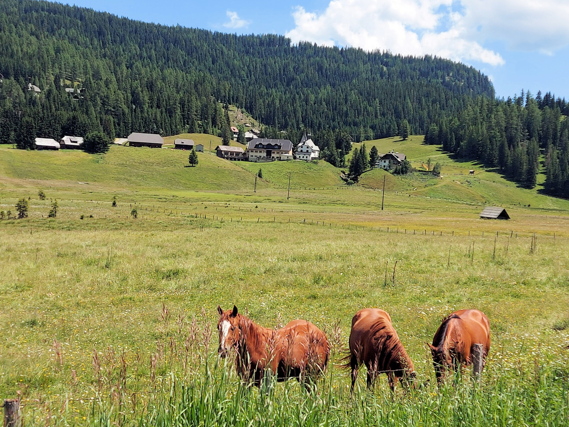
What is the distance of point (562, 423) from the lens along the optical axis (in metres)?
4.60

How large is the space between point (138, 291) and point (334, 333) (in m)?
15.4

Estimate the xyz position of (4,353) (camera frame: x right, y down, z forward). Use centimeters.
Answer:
(-688, 353, 1269)

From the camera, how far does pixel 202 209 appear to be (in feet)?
232

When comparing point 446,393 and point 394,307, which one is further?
point 394,307

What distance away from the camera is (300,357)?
796cm

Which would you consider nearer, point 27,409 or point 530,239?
point 27,409

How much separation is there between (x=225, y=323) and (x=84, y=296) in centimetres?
1371

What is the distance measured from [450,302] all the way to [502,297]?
7.98 feet

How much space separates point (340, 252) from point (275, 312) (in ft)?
43.9

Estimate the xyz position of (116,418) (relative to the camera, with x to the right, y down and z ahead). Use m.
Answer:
(-1.70, 2.15, 5.06)

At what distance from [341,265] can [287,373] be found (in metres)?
16.1

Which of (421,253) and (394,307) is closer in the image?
(394,307)

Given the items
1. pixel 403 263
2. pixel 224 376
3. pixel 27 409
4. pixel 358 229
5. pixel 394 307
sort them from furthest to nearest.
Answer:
pixel 358 229
pixel 403 263
pixel 394 307
pixel 27 409
pixel 224 376

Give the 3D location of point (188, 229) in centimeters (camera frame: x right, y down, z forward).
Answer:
(-852, 151, 4344)

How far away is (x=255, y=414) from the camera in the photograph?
472cm

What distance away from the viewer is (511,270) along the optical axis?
71.0 feet

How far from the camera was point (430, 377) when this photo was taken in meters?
7.94

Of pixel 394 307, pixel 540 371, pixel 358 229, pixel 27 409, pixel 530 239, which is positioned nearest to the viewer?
pixel 540 371

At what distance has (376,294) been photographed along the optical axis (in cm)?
1749

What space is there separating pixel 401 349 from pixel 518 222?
240 ft

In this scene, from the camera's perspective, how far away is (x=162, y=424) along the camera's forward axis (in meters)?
4.44

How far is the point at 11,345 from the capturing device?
13.5m
